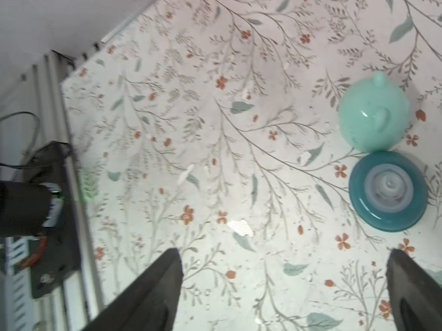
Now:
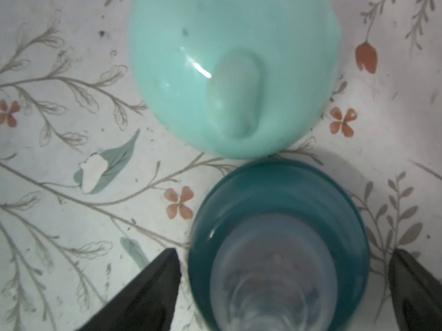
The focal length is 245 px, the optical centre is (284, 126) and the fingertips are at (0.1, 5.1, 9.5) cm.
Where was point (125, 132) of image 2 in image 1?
[318, 143]
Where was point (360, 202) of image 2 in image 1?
[422, 173]
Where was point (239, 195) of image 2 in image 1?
[371, 160]
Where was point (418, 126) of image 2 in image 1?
out of view
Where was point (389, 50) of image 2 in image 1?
[430, 112]
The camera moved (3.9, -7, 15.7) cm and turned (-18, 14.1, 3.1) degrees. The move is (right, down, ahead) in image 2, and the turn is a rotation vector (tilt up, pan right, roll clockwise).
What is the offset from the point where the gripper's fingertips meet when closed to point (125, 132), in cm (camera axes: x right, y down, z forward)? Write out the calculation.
Same point in image 1: (318, 143)
Lens distortion: small
With the camera's turn undone = (318, 143) rotated by (18, -14.1, -3.1) degrees = (256, 64)
Shift in x = 256 - 125 = 131 px
Pixels from centre = 256 - 284 = -28 px
Depth = (focal length * move right - pixels from centre * move ahead) / shift = (245 * 3.9 - (-28) * 15.7) / 131 = (955.5 - (-439.6)) / 131 = 1395.1 / 131 = 10.6 cm
Right of the camera = (x - centre x) * depth / focal length = (125 - 284) * 10.6 / 245 = -6.9 cm
Down from the camera = (y - centre y) * depth / focal length = (132 - 126) * 10.6 / 245 = 0.3 cm
Offset = (right, down, depth) - fingertips = (-6.9, 0.3, 10.6) - (0.1, 5.1, 9.5) = (-7.0, -4.8, 1.1) cm
If I closed now, would that point be between the fingertips? no
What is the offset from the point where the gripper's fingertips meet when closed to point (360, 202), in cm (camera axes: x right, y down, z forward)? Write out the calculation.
Same point in image 1: (422, 173)
Lens distortion: small
With the camera's turn undone = (422, 173) rotated by (18, -14.1, -3.1) degrees = (350, 89)
Shift in y = 89 - 202 = -113 px
Pixels from centre = 89 - 126 = -37 px
Depth = (focal length * move down - pixels from centre * move ahead) / shift = (245 * (-7) - (-37) * 15.7) / (-113) = (-1715 - (-580.9)) / (-113) = -1134.1 / (-113) = 10.0 cm
Right of the camera = (x - centre x) * depth / focal length = (360 - 284) * 10.0 / 245 = 3.1 cm
Down from the camera = (y - centre y) * depth / focal length = (202 - 126) * 10.0 / 245 = 3.1 cm
Offset = (right, down, depth) - fingertips = (3.1, 3.1, 10.0) - (0.1, 5.1, 9.5) = (3.0, -2.0, 0.5) cm
If I closed now, would that point be between the fingertips? maybe
